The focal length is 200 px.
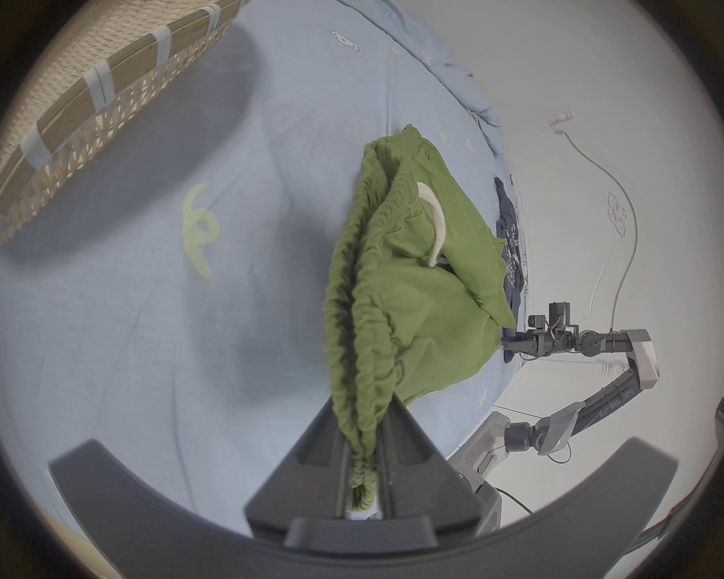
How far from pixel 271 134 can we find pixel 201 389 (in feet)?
0.56

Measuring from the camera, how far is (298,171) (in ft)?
0.41

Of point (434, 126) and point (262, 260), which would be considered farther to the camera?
point (434, 126)

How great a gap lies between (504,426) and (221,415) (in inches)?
25.05

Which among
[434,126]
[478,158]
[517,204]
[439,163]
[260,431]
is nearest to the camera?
[260,431]

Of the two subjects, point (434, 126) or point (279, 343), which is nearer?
point (279, 343)

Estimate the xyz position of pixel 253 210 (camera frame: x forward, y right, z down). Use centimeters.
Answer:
(10.6, -6.7, -4.9)

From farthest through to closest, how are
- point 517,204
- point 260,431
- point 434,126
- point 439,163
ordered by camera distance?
point 517,204, point 434,126, point 439,163, point 260,431

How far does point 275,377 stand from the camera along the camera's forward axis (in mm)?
110

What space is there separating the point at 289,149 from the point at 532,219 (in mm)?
1201

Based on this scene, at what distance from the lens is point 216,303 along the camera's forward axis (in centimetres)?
9.2

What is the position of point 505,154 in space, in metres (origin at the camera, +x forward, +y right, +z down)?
(0.902, 0.903, -0.851)

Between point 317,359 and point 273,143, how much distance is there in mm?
157

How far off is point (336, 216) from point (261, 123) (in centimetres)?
9.2

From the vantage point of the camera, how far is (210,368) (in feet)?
0.28

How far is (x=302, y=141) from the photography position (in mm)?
126

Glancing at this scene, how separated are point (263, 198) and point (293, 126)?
0.232ft

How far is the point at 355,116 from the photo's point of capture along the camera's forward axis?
0.16m

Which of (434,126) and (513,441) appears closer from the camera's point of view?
(434,126)

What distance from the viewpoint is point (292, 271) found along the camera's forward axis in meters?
0.12

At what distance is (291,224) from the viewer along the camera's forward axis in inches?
4.78

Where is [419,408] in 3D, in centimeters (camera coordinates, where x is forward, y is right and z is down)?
(20.2, 6.6, 14.0)

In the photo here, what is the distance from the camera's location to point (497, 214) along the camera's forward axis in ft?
1.67
